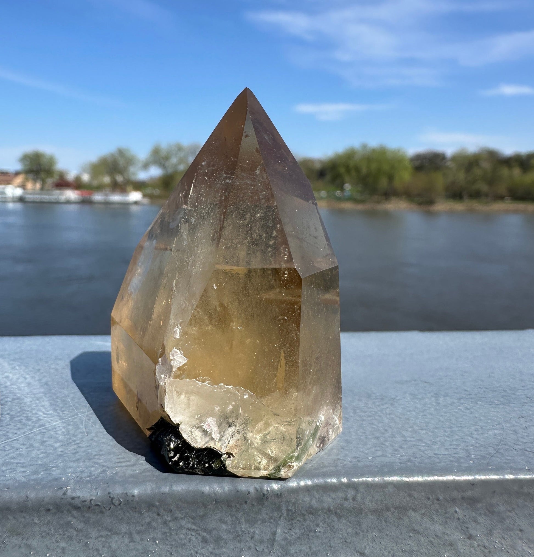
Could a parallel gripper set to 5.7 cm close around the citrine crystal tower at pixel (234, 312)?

yes

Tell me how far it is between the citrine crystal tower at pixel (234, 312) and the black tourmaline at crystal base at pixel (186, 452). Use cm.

roughly 2.6 cm

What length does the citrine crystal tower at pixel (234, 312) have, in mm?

roughly 71 mm

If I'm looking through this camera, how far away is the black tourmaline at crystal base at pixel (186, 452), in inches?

roughly 4.6 in

